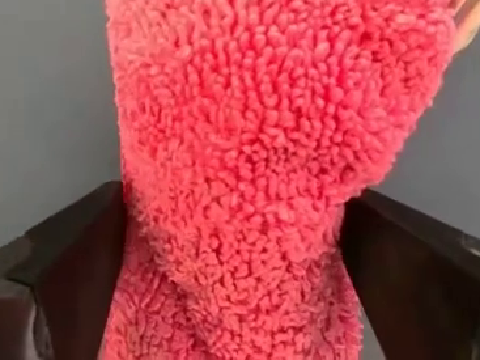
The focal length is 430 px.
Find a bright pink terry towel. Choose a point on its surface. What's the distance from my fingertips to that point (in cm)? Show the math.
Where the fingertips would meet: pixel (228, 202), depth ≈ 11.0 cm
Bright pink terry towel: pixel (280, 33), depth ≈ 7.7 cm
Forward = object depth − fingertip depth = 7.7 − 11.0 = -3.3 cm
Right of the fingertips ≈ 0.7 cm
Down from the fingertips ≈ -3.6 cm
Total distance = √(forward² + right² + down²) = √((-3.3)² + 0.7² + (-3.6)²) = 4.9 cm
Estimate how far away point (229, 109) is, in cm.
8.1
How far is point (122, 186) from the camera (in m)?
0.10
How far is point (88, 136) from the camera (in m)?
0.12
